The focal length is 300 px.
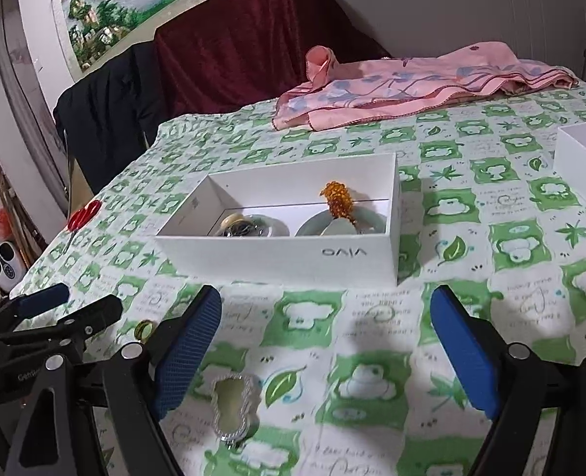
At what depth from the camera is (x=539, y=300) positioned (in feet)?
0.42

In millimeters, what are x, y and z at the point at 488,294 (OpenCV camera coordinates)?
(113, 36, 148)

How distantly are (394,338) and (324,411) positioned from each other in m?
0.06

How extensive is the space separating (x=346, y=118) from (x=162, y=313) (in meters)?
0.33

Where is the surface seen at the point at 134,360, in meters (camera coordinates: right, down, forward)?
(-0.045, 0.035, 0.072)

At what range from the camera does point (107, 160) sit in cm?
90.9

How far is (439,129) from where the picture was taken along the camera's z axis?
0.31 metres

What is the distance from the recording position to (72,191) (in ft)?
3.07

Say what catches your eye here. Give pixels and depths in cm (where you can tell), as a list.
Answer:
- pale jade bangle (367, 228)
- amber bead bracelet (338, 198)
- white box (279, 254): 19.1 cm
- silver-framed pendant (232, 401): 15.4 cm
- pink cloth (406, 85): 40.4 cm
- gold ring (143, 329)

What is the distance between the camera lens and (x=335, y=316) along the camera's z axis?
17.8cm

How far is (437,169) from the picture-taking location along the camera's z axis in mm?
254

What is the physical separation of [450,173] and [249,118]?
1.402 feet

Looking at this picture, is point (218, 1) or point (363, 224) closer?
point (363, 224)

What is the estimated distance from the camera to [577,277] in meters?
0.12

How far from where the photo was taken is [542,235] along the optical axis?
6.17 inches

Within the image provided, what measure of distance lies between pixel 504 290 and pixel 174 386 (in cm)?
17.3

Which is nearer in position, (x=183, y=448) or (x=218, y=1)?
(x=183, y=448)

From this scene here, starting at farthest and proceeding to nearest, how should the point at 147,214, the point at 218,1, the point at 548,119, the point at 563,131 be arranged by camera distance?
the point at 218,1 > the point at 147,214 > the point at 548,119 > the point at 563,131
